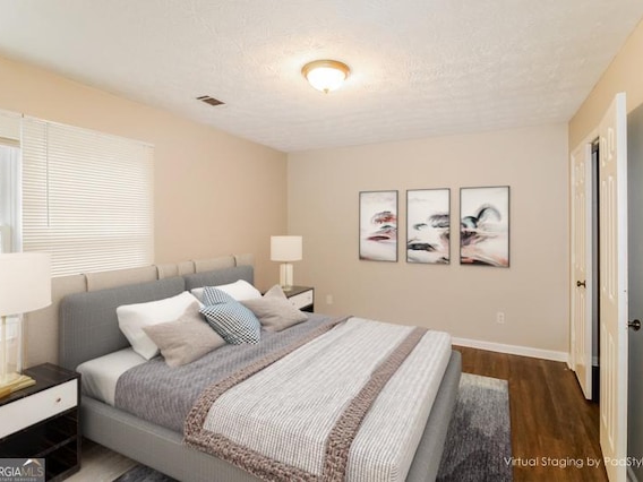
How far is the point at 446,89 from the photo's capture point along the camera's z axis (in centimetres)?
268

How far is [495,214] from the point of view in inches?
150

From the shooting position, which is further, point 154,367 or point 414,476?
point 154,367

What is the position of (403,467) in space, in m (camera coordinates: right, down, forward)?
(0.34, 0.93, 1.39)

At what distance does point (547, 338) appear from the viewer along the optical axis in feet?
11.9

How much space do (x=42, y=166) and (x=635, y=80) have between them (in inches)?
151

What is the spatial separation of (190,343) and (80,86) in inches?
84.4

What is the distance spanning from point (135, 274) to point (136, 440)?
137 centimetres

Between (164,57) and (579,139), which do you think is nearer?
(164,57)

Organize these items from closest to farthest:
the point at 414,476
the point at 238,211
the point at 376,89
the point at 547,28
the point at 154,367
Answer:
the point at 414,476 → the point at 547,28 → the point at 154,367 → the point at 376,89 → the point at 238,211

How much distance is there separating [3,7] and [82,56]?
0.49 m

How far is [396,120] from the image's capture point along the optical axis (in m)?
3.48

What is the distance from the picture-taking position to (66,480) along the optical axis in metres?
2.02

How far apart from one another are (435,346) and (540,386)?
138 centimetres

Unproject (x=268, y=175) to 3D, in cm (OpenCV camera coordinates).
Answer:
(-72, -90, 476)

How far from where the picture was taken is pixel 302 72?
2.39 m

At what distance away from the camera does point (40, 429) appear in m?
2.09

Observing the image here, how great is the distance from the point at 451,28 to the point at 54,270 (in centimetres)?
312

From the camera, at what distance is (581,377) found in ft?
9.61

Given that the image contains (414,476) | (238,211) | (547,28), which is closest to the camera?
(414,476)

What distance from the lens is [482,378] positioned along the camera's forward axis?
3189mm

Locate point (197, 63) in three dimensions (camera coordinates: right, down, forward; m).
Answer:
(-0.83, -1.19, 2.34)

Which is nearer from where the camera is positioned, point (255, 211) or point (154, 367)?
point (154, 367)
